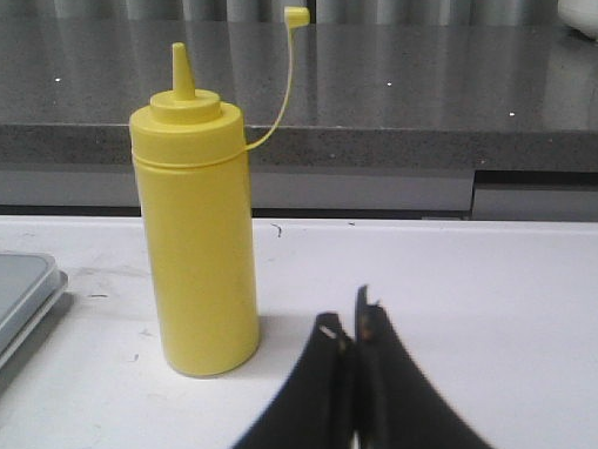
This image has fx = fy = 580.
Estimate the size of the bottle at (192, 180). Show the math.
Actual size ≈ 20.0 cm
Endpoints: (177, 43), (214, 374)
Size in the image = √((214 - 177)² + (374 - 43)²) = 333 px
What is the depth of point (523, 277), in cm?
47.3
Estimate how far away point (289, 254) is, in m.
0.51
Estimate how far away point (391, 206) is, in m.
0.57
